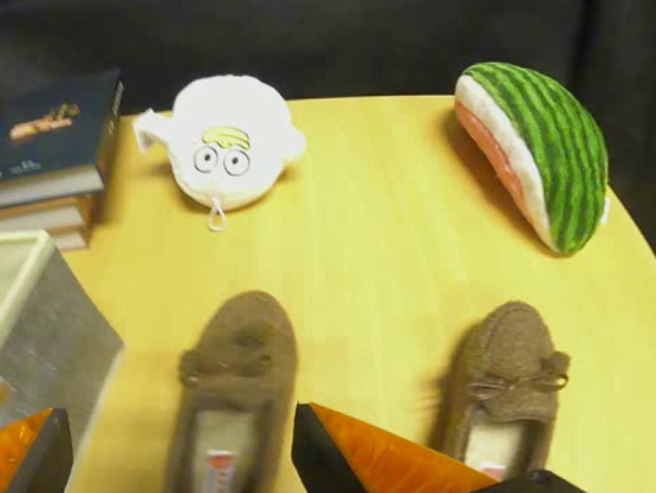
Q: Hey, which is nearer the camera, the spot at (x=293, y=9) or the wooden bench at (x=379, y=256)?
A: the wooden bench at (x=379, y=256)
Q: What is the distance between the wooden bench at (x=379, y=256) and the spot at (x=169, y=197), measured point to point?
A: 27.0 cm
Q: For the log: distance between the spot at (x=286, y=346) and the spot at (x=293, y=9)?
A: 64.6 cm
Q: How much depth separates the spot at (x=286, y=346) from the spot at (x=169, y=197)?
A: 23.5 cm
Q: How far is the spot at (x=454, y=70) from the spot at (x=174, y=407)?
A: 82.9 cm
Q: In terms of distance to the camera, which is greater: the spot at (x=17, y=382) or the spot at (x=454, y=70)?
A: the spot at (x=454, y=70)
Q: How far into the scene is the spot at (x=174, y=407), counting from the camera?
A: 33.6 cm
